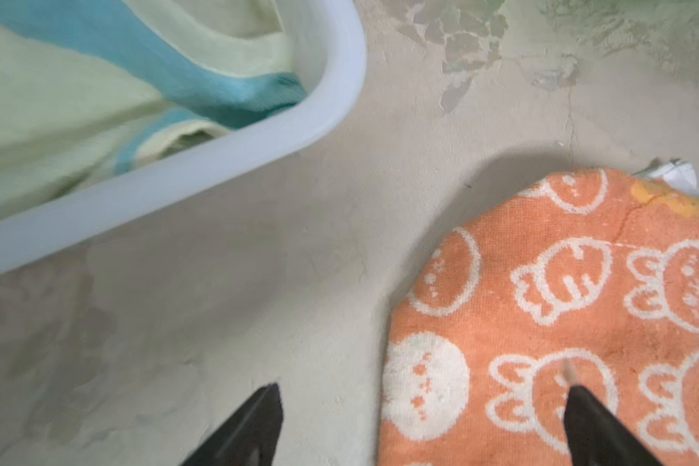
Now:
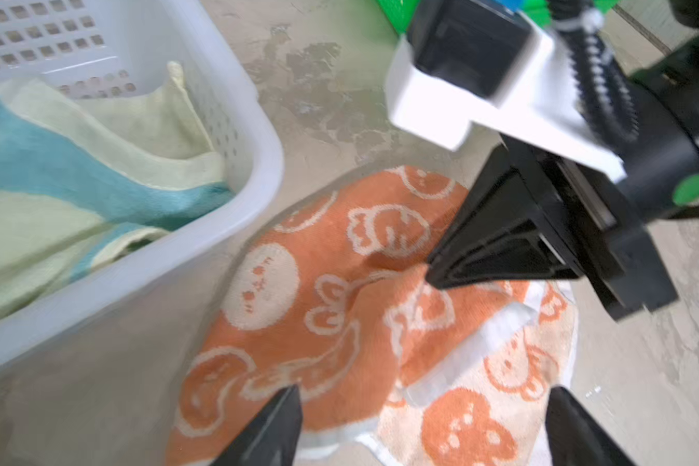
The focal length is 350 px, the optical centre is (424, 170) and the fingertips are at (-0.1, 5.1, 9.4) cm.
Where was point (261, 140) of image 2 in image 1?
[339, 26]
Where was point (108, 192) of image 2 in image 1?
[160, 65]
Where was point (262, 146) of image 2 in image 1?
[339, 33]
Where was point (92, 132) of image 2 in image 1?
out of view
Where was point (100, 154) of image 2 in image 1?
[146, 16]
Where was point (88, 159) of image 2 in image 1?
[133, 20]
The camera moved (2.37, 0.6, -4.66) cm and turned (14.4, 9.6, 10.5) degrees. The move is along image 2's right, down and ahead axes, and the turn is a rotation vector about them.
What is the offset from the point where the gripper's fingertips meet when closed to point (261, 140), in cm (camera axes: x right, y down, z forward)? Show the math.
In image 1: (339, 26)
Lens distortion: small
Without the rotation = (339, 26) rotated by (-14.4, -9.6, -10.5) degrees = (264, 138)
Disparity in x = 264 - 261 = 3 px, too small to triangulate
Estimated depth ≈ 17.8 cm
Right of the camera ≈ -8.2 cm
Down from the camera ≈ -1.4 cm
Offset = (right, down, depth) - fingertips = (-8.2, -1.4, 17.8) - (-0.1, 5.1, 9.4) = (-8.1, -6.5, 8.4) cm
Between the fingers? no
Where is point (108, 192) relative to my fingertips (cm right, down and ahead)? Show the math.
In image 1: (160, 65)
Lens distortion: small
Without the rotation = (160, 65) rotated by (-14.4, -9.6, -10.5) degrees = (54, 208)
Disparity in x = 54 - 108 = -54 px
Pixels from centre = 54 - 424 = -370 px
Depth = (focal length × move right - pixels from centre × move ahead) / disparity = (350 × 2.37 - (-370) × (-4.66)) / (-54) = (829.5 - 1724.2) / (-54) = -894.7 / (-54) = 16.6 cm
Right of the camera = (x - centre x) × depth / focal length = (108 - 424) × 16.6 / 350 = -15.0 cm
Down from the camera = (y - centre y) × depth / focal length = (192 - 170) × 16.6 / 350 = 1.0 cm
Offset = (right, down, depth) - fingertips = (-15.0, 1.0, 16.6) - (-0.1, 5.1, 9.4) = (-14.9, -4.1, 7.2) cm
Between the fingers? no
